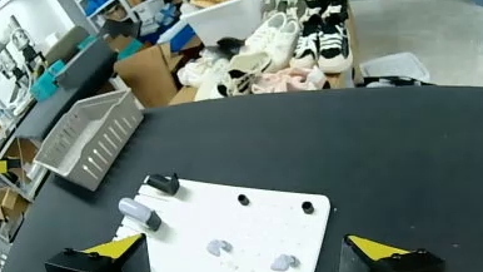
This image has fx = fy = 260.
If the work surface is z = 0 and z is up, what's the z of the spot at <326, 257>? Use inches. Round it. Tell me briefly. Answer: Its height is 0 in.
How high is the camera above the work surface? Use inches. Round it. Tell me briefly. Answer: It's 10 in up.
